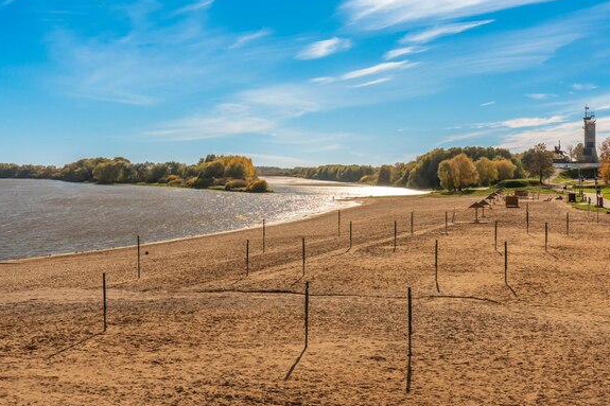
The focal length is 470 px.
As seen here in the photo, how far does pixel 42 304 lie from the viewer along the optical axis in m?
19.9

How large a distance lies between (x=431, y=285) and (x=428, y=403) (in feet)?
35.5

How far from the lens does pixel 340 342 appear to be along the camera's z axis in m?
14.5

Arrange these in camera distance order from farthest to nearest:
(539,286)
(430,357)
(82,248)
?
(82,248) → (539,286) → (430,357)

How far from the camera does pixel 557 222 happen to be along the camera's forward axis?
43202 mm

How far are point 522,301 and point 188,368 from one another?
13038 mm

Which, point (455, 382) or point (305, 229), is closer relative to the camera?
point (455, 382)

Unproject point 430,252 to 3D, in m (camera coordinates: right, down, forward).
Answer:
(7.81, 3.12, 29.09)

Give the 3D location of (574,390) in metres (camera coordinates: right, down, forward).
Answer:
(6.49, 4.52, 11.23)

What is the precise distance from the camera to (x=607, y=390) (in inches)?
441

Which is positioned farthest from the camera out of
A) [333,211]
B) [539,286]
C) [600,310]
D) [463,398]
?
[333,211]

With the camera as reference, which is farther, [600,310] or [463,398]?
[600,310]

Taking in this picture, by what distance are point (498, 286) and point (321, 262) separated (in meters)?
10.0

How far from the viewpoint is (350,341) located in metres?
14.6

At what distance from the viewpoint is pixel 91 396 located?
37.0 feet

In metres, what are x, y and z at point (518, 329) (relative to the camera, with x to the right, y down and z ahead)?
(6.98, 4.13, 15.26)

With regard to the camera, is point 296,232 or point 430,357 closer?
point 430,357

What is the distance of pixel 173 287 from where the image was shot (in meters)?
22.7

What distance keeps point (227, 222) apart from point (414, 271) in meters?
43.4

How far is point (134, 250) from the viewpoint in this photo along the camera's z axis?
38172 mm

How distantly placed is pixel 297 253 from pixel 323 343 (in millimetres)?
16975

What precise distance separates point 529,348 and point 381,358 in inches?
176

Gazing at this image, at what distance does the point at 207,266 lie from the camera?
27.9 m
